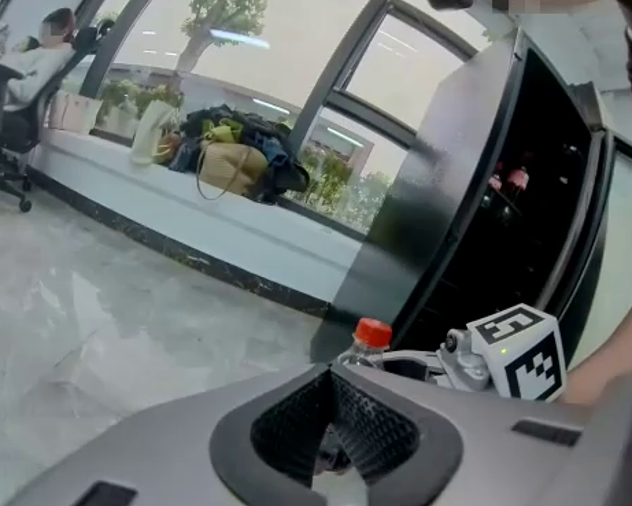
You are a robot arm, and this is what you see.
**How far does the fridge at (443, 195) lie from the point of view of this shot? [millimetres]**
I'd say 329 mm.

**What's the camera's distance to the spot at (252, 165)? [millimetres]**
817 mm, roughly.

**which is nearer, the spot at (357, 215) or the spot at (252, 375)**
That's the spot at (252, 375).

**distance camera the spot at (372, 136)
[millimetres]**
It's roughly 1060 mm from the lens.

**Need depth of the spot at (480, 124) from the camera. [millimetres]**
I'd estimate 280 mm.

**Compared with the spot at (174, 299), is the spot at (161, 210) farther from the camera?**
Yes.

